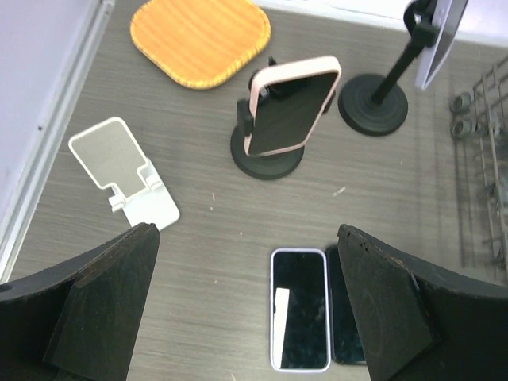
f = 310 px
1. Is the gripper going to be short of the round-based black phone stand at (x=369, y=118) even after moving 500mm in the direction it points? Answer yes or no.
No
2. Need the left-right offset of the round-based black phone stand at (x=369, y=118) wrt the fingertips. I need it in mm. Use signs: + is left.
-185
